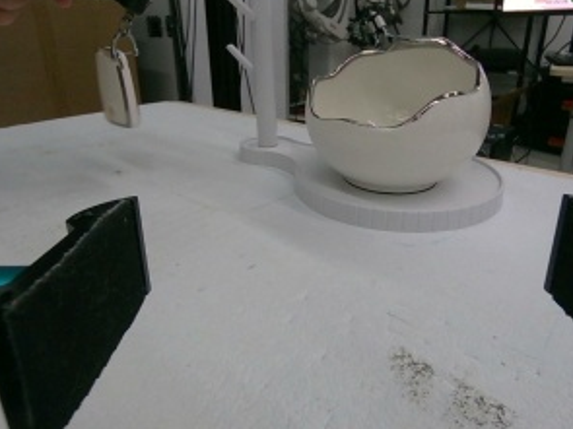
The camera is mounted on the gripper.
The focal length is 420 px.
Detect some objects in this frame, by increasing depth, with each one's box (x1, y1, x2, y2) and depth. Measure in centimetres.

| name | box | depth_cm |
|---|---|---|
| white ceramic bowl | [307, 39, 491, 192] | 34.8 |
| cardboard box | [489, 87, 526, 126] | 219.1 |

